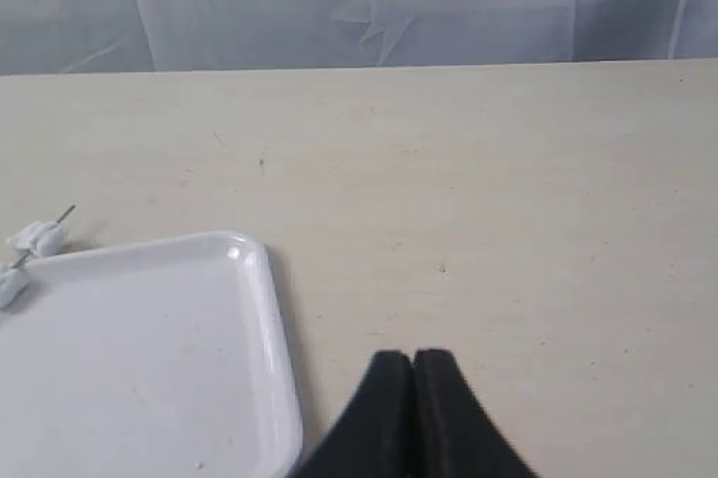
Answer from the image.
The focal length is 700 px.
Left of the end effector or right of it, where's the glossy white rectangular plastic tray at 132,407? Answer: left
The bare metal skewer: left or right of the hand? Answer: left
How much reach is still needed along the approach axis to get level with the bare metal skewer? I need it in m. Number only. Answer: 0.277
Forward distance along the gripper's pointing direction, fingertips to the glossy white rectangular plastic tray at 132,407? I need it in m. Number only. Answer: 0.177
